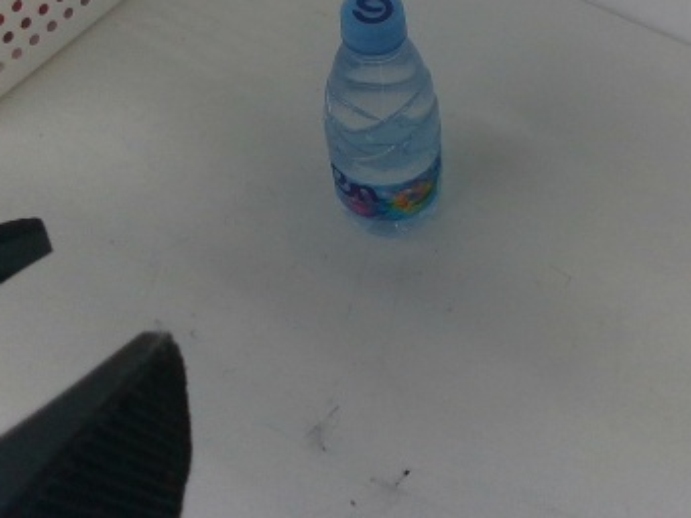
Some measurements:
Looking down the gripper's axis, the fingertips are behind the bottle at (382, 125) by 33.5 cm.
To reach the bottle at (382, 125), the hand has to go left.
